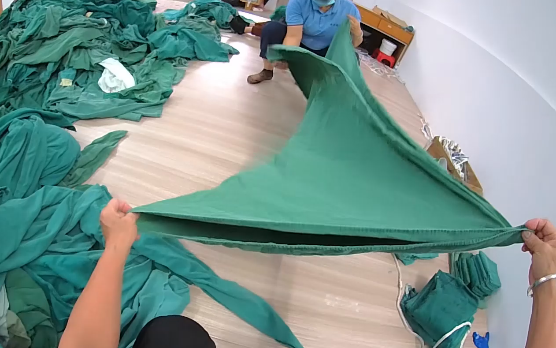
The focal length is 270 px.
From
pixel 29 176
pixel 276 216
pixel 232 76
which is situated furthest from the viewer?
pixel 232 76

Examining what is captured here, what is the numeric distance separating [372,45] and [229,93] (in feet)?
5.566

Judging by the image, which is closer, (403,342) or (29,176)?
(29,176)

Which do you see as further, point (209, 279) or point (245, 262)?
point (245, 262)

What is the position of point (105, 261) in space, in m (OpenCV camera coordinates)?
(-0.254, 0.124, 0.326)

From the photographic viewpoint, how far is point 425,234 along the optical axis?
0.351 metres

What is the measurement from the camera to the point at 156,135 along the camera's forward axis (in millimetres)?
1098

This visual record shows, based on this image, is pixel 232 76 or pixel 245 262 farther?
pixel 232 76

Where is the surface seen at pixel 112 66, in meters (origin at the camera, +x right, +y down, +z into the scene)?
(-0.933, -0.662, 1.274)

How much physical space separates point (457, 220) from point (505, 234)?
0.102 metres

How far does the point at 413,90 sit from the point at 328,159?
169.0 cm

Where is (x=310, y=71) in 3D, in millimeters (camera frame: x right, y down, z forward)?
(157, -477, 1198)

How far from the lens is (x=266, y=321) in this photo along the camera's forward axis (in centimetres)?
69.2

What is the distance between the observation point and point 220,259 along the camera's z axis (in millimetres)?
812

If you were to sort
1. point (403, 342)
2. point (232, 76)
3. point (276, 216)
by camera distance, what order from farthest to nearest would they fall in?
point (232, 76) → point (403, 342) → point (276, 216)

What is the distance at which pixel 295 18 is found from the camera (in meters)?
1.303

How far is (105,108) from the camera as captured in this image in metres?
1.090

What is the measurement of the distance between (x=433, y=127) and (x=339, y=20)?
953 mm

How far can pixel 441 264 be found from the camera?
100.8cm

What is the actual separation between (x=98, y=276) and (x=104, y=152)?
81.3 cm

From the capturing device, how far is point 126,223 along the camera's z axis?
0.392 m

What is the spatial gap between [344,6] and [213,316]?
5.040ft

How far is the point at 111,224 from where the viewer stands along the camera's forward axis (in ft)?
1.228
